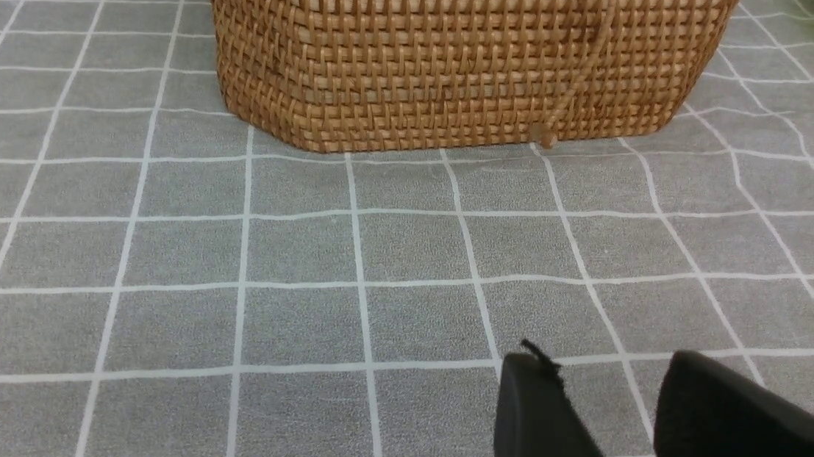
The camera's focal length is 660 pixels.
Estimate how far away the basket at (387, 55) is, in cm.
32.7
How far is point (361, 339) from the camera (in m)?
0.252
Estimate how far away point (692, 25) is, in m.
0.311
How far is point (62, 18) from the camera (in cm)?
41.1
